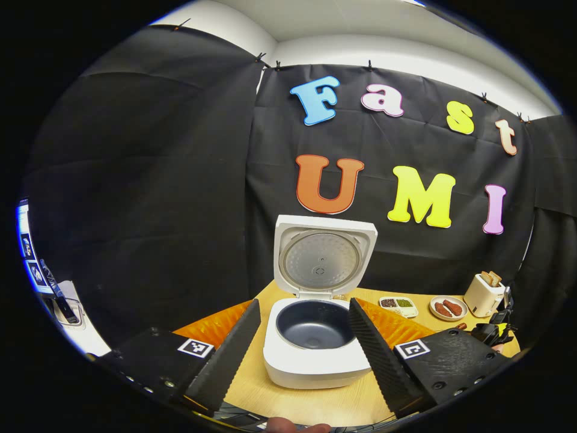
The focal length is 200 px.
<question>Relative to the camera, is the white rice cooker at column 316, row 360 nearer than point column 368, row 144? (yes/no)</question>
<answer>Yes</answer>
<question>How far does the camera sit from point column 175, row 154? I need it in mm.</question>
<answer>Approx. 599 millimetres</answer>
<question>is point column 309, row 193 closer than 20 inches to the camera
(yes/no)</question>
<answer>No</answer>
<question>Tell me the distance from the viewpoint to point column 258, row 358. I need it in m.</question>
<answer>Approx. 0.341 metres</answer>
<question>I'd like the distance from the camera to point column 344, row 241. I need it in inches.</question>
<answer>Approx. 15.8 inches</answer>
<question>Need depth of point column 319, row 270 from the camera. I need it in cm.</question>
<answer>Approx. 44.3 centimetres</answer>
